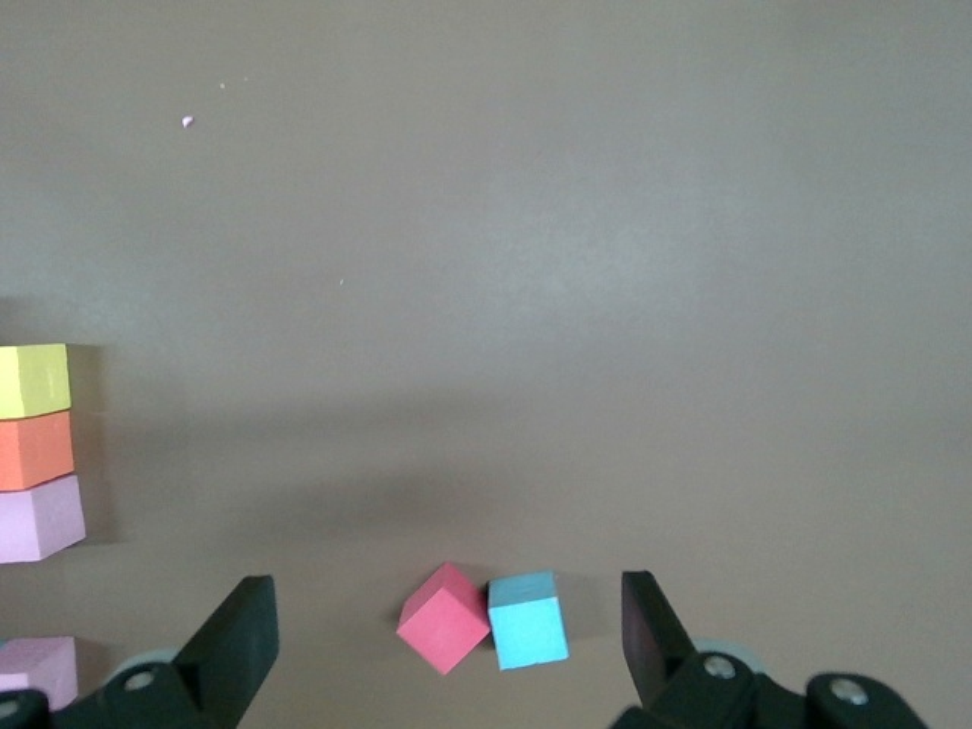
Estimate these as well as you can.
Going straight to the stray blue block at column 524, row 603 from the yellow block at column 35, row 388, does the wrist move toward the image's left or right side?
right
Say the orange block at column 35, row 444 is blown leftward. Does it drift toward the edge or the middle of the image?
the edge
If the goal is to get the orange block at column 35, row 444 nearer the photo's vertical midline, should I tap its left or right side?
left
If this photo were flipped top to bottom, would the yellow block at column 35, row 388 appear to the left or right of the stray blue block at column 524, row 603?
left
